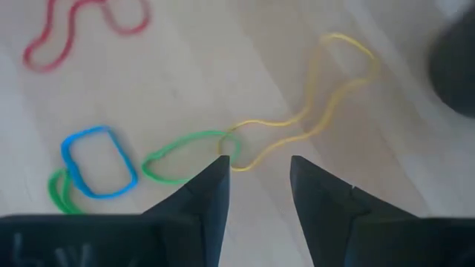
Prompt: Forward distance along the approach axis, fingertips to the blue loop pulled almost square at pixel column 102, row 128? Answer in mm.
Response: 87 mm

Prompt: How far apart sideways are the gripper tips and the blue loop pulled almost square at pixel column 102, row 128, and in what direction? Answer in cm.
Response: left by 11.8 cm

